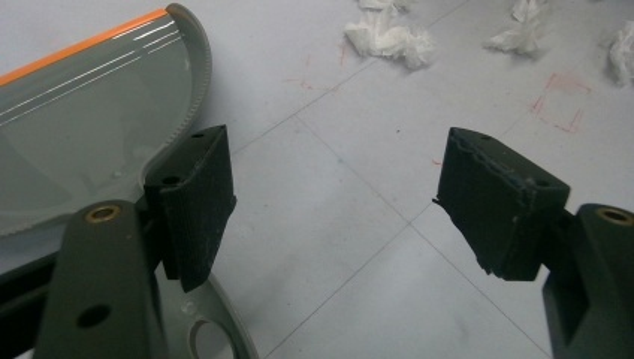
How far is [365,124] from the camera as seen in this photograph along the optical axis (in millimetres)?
195

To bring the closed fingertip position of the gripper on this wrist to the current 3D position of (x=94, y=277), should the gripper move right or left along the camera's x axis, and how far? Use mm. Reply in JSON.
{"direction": "left", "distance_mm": 45}

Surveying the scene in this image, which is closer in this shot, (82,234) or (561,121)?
(82,234)

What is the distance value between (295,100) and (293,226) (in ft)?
0.273

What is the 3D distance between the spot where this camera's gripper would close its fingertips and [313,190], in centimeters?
6.8

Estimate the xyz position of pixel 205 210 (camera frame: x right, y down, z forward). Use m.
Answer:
(-0.029, 0.008, 0.085)

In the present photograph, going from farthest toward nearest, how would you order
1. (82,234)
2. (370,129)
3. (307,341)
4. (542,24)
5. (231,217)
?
(542,24) > (370,129) > (231,217) > (307,341) > (82,234)

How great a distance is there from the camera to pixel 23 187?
0.174 m

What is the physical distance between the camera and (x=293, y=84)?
0.690 ft

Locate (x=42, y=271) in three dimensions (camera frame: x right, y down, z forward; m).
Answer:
(-0.057, 0.019, 0.067)

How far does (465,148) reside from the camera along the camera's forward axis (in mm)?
95

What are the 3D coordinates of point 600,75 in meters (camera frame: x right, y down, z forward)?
(0.188, -0.069, 0.214)

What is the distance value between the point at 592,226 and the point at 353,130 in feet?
0.447

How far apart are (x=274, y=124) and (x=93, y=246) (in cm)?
13.9

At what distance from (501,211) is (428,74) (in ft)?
0.520

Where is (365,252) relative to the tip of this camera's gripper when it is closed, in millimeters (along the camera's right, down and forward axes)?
(19, 40, 51)

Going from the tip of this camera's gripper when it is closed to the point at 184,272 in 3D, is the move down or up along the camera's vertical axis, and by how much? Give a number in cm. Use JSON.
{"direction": "down", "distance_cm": 2.8}

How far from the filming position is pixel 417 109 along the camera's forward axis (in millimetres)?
201

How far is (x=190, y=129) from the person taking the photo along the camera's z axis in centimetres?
19.2

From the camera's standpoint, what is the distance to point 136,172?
0.179 meters

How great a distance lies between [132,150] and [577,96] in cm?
27.6

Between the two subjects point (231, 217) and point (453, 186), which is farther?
point (231, 217)

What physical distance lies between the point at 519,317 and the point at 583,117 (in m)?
0.136

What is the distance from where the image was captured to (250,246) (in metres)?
0.160

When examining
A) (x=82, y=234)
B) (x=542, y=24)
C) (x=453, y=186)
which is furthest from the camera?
(x=542, y=24)

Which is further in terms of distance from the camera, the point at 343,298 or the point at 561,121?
the point at 561,121

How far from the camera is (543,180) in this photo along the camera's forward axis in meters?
0.076
